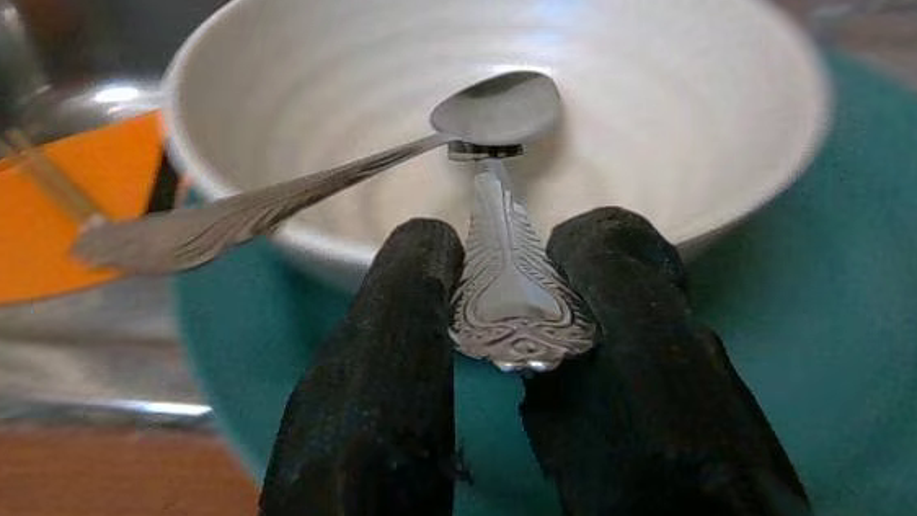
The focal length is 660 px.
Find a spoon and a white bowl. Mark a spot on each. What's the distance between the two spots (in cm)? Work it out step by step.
Spoon: at (505, 110), depth ≈ 22.1 cm
White bowl: at (697, 92), depth ≈ 19.4 cm
Difference across the image ≈ 5.5 cm
Depth difference = 22.1 - 19.4 = 2.7 cm
Total distance = sqrt(difference across the image^2 + depth difference^2) = sqrt(5.5^2 + 2.7^2) = 6.1 cm
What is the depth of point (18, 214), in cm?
38.4
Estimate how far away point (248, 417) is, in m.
0.139
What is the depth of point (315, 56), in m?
0.217
